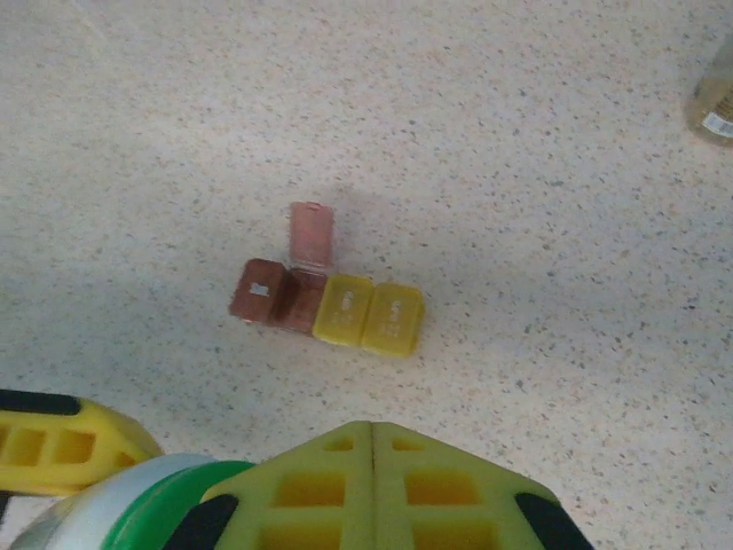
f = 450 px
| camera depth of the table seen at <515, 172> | 11.5 in |
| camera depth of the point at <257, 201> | 12.9 in |
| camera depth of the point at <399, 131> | 12.6 in |
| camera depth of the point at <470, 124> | 12.2 in |
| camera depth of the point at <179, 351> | 11.8 in |
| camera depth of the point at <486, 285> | 10.7 in |
